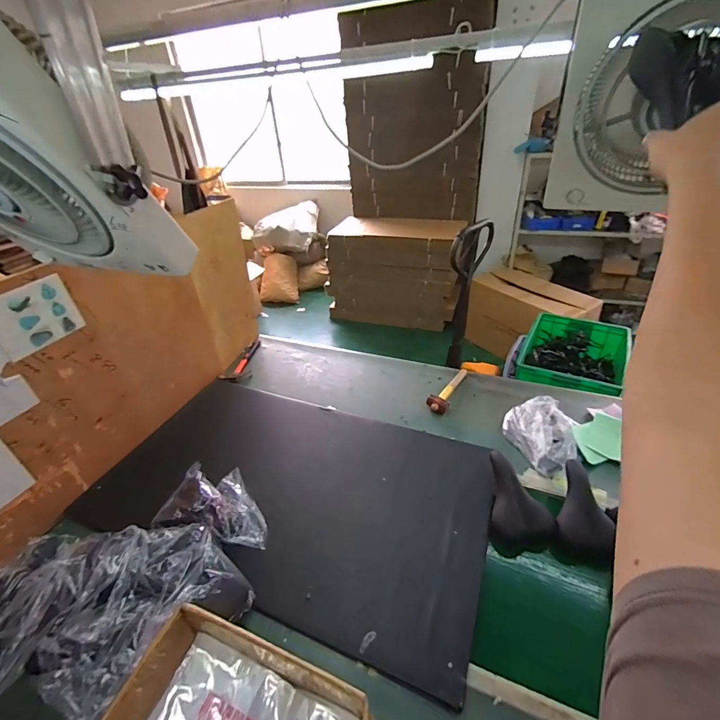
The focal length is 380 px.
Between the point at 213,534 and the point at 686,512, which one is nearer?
the point at 686,512

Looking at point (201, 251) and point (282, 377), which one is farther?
point (282, 377)

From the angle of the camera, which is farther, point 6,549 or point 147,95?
point 147,95

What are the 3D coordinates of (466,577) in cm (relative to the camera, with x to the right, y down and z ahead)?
(25.7, 52.5, 90.7)

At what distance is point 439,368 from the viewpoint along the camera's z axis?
1.549 m

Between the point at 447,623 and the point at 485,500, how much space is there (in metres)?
0.345

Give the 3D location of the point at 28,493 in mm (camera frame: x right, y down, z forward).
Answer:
(-919, 369, 1040)

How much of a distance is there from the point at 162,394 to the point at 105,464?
283mm

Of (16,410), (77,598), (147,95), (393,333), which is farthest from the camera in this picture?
(393,333)

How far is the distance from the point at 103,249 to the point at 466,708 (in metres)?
1.032

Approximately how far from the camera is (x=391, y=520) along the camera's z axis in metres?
1.067

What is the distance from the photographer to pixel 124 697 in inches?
25.18

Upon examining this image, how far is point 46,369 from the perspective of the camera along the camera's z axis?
102.3 centimetres

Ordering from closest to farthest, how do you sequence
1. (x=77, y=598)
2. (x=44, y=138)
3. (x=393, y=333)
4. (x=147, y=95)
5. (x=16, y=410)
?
(x=44, y=138)
(x=77, y=598)
(x=16, y=410)
(x=147, y=95)
(x=393, y=333)

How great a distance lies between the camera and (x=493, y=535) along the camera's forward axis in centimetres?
102.4

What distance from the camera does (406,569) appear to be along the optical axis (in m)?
0.952

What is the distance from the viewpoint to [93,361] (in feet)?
3.731

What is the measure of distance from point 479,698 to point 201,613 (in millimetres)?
581

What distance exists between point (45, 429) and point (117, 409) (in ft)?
0.680

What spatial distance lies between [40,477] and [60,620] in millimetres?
419

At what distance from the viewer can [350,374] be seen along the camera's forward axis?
1627mm

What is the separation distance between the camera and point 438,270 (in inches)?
109.48

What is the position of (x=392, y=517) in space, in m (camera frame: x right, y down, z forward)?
(0.093, 0.450, 1.075)
